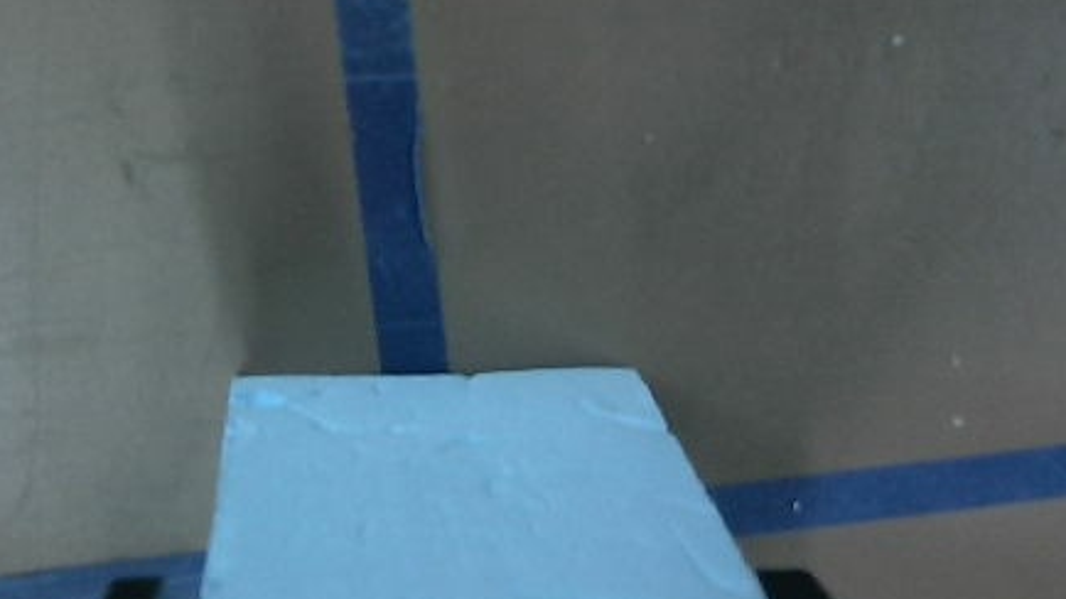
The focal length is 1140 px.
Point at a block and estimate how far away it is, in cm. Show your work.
Position in the image: (477, 585)
Edges: (205, 580), (755, 580)
Apparent span = 755 − 205 = 550 px
Actual span ≈ 5.8 cm
Distance = focal length × actual span / apparent span = 1140 × 5.8 / 550 = 12.0 cm
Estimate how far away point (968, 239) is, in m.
0.164
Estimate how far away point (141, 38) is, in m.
0.150
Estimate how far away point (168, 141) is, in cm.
15.5
